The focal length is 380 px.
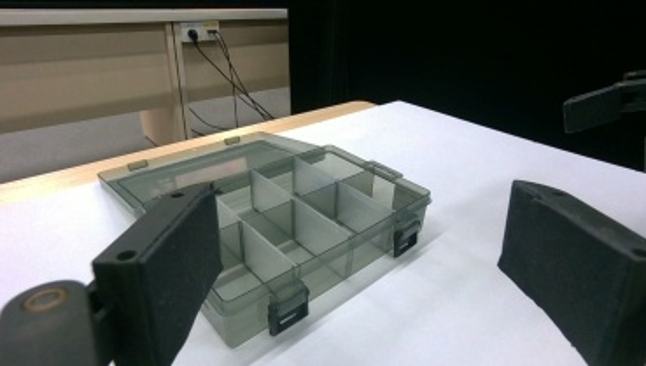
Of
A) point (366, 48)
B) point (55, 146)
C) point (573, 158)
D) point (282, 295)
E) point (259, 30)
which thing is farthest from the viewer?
point (55, 146)

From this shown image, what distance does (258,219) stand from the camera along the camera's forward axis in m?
0.287

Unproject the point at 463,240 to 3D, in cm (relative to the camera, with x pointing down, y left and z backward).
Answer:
(5.1, -12.4, -33.3)

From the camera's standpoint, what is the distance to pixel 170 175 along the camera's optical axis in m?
0.407

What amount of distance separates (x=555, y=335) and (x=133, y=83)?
138.5 cm

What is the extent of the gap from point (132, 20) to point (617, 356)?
137.6cm

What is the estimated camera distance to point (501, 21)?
834 mm

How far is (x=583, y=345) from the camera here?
74 mm

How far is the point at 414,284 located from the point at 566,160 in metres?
0.370

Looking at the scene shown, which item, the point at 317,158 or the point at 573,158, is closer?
the point at 317,158

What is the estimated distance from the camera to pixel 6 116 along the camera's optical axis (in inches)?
45.08

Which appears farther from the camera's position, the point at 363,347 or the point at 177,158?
the point at 177,158

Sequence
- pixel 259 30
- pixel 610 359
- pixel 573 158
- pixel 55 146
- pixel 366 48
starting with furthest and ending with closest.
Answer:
pixel 55 146, pixel 259 30, pixel 366 48, pixel 573 158, pixel 610 359

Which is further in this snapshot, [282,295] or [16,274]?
[16,274]

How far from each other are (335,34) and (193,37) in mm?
546

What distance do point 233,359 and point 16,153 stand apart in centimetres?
218.5

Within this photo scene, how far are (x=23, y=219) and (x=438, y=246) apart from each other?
0.359m

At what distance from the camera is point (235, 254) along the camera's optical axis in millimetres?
287

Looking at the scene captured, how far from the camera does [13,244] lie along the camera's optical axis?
0.304m

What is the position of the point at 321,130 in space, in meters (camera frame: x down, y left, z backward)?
(-0.079, 0.002, -0.571)

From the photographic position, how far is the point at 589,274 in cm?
7.2

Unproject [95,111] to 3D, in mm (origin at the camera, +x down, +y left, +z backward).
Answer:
(-238, 751, -1263)

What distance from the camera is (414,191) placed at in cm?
33.1
